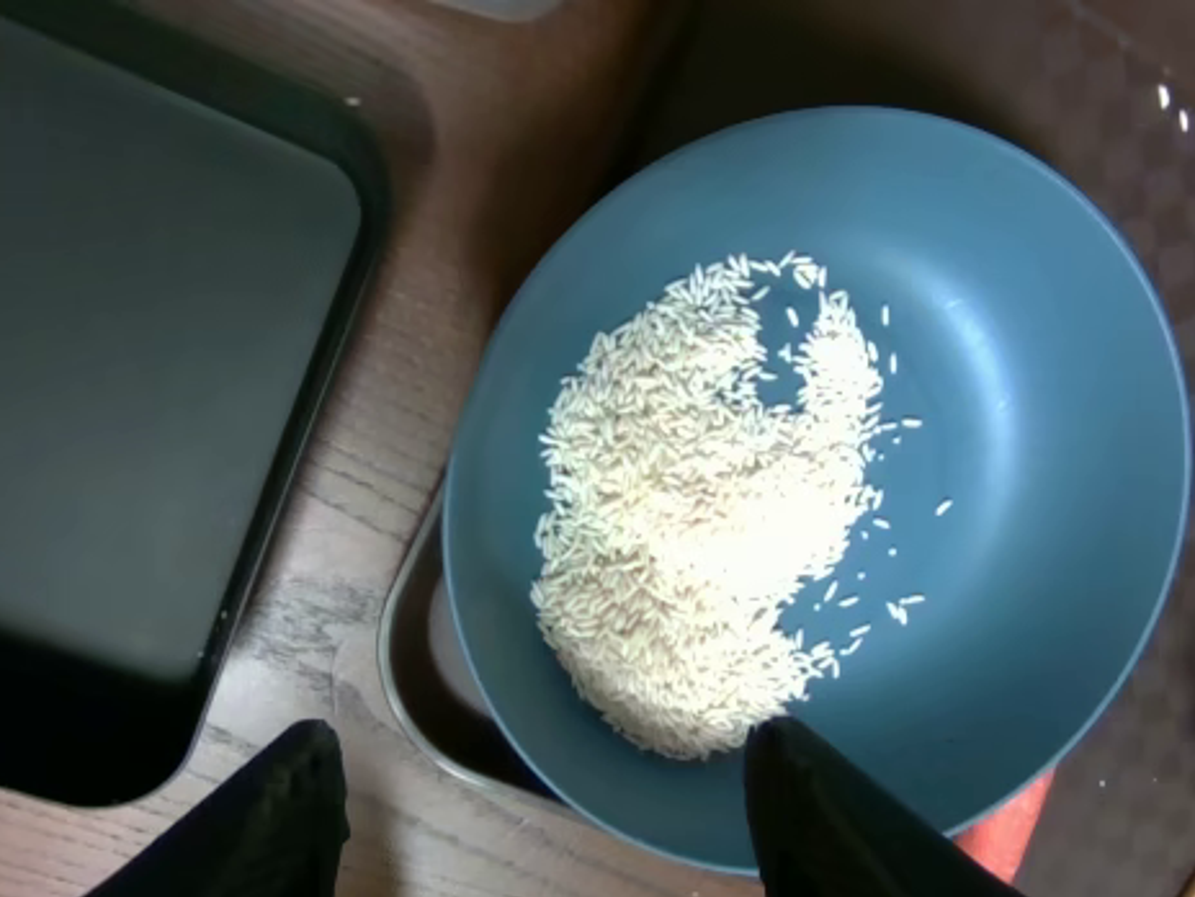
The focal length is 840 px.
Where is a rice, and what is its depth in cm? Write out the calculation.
Position in the image: (709, 493)
Edges: (687, 757), (721, 263)
Size in pixels = sqrt((721 - 687)^2 + (757 - 263)^2) = 495 px
True size ≈ 14.8 cm
Depth = focal length * true size / size in pixels = 840 * 14.8 / 495 = 25.1 cm
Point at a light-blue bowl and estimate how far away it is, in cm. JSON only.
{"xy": [949, 230], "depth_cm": 22.7}
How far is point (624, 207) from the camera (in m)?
0.196
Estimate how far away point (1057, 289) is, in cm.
22.4
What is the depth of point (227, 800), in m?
0.072
